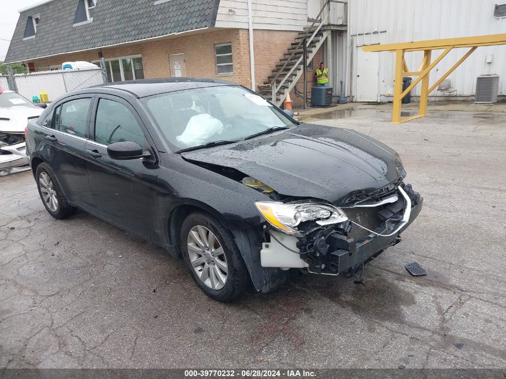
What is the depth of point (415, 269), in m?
3.557
